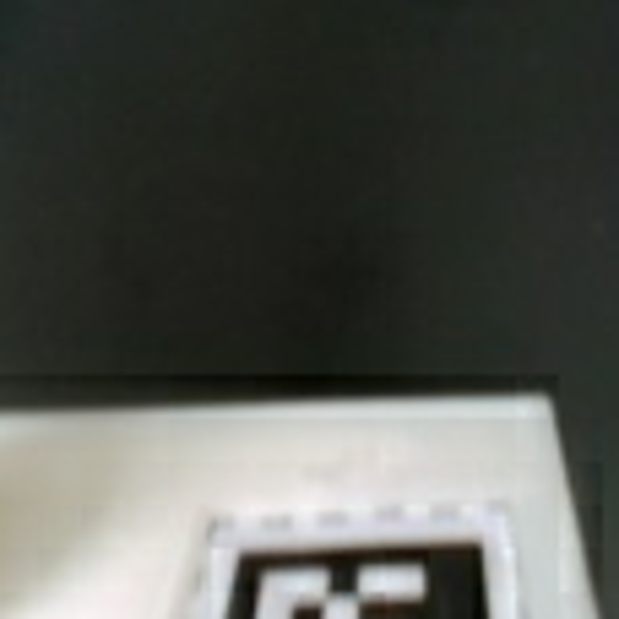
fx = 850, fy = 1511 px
Please report the distance between the lens and the surface at [306, 355]. No need to be exact.
Depth: 0.14 m.
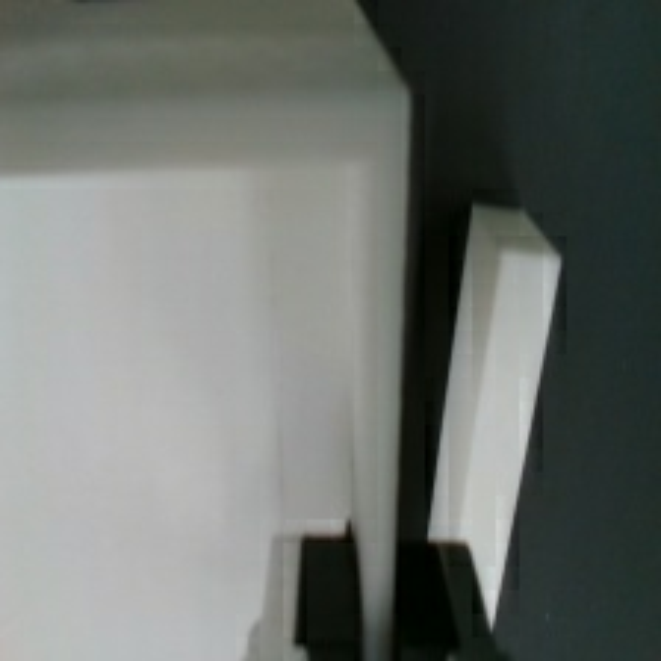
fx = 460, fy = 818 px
Please report the distance between the lens and the surface at [435, 160]. No need to be exact.
Depth: 0.18 m.
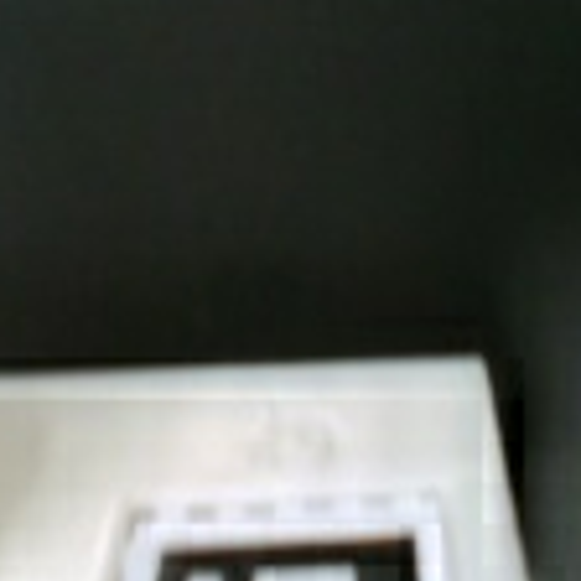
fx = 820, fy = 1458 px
Please report the distance between the lens and the surface at [142, 370]. No need to be exact.
Depth: 0.09 m.
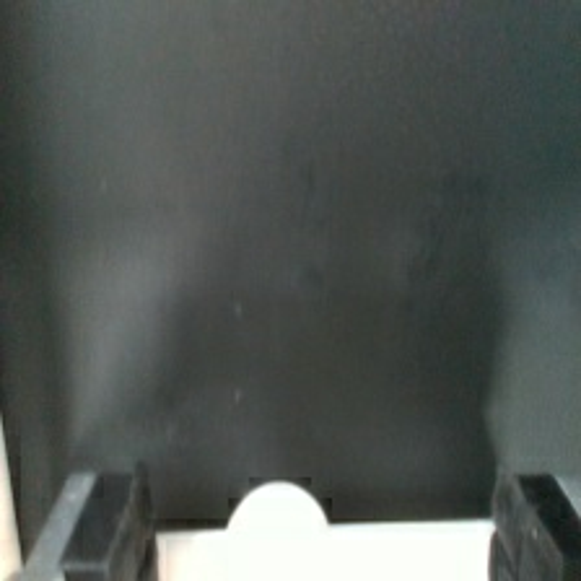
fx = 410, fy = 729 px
Please report the distance between the lens and the surface at [180, 442]. No need to be exact.
Depth: 0.10 m.
